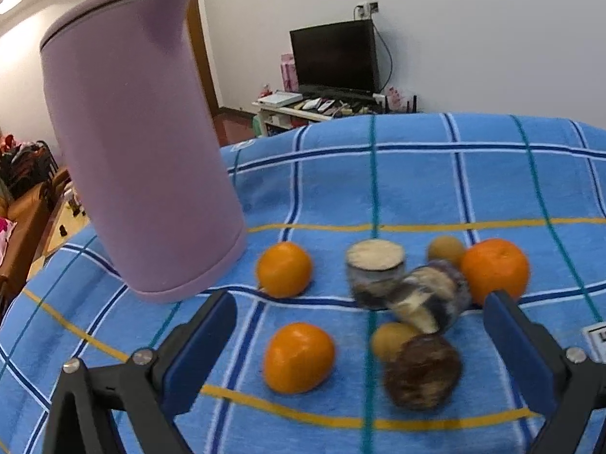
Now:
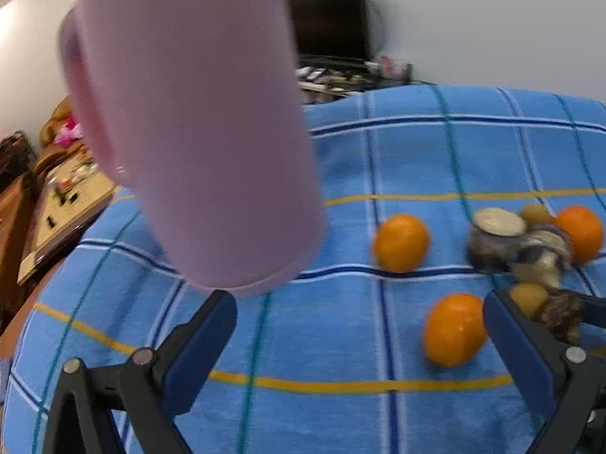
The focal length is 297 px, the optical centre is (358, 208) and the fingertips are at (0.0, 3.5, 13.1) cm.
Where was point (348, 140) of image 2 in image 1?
[279, 172]
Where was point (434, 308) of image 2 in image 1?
[278, 332]
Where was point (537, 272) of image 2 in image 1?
[405, 313]
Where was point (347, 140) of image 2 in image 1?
[279, 171]
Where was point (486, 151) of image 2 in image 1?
[413, 180]
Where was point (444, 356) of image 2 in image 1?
[274, 380]
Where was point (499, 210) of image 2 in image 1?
[384, 242]
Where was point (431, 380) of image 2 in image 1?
[263, 399]
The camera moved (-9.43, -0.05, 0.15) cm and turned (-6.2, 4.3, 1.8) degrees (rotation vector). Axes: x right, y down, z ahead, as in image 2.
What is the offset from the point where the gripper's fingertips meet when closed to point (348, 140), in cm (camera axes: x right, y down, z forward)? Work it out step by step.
Same point in image 1: (279, 172)
Lens distortion: small
Without the rotation = (279, 172) rotated by (6.2, -4.3, -1.8) degrees = (251, 141)
Disparity in x = 251 − 348 = -97 px
Pixels from centre = 251 − 358 = -107 px
Depth = (focal length × move right − pixels from centre × move ahead) / disparity = (297 × (-9.43) − (-107) × 0.15) / (-97) = (-2800.71 − (-16.05)) / (-97) = -2784.66 / (-97) = 28.7 cm
Right of the camera = (x − centre x) × depth / focal length = (348 − 358) × 28.7 / 297 = -1.0 cm
Down from the camera = (y − centre y) × depth / focal length = (140 − 208) × 28.7 / 297 = -6.6 cm
From the fingertips = (right, down, depth) − fingertips = (-1.0, -6.6, 28.7) − (0.0, 3.5, 13.1) = (-1.0, -10.1, 15.6) cm
Between the fingers? no
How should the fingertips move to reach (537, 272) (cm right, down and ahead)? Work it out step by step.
Same point in image 1: (405, 313)
Lens distortion: too large to triangulate
Depth ≈ 15.2 cm
Right of the camera ≈ 10.7 cm
Down from the camera ≈ 3.8 cm
From the fingertips = (right, down, depth) − fingertips = (10.7, 3.8, 15.2) − (0.0, 3.5, 13.1) = (10.7, 0.3, 2.1) cm
Between the fingers? no
